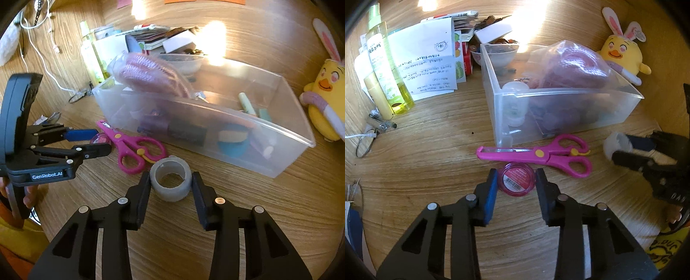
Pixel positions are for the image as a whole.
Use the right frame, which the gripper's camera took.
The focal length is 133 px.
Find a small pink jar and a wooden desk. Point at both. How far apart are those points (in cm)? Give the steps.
Small pink jar: at (517, 182), depth: about 11.7 cm
Wooden desk: at (431, 150), depth: about 13.6 cm
Gap in the image plane: about 10.7 cm
Depth gap = 13.6 - 11.7 = 1.9 cm
Straight-line distance = sqrt(gap in the image plane^2 + depth gap^2) = sqrt(10.7^2 + 1.9^2) = 10.9 cm
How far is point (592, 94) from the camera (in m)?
0.110
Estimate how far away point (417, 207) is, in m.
0.094
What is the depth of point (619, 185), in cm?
12.7
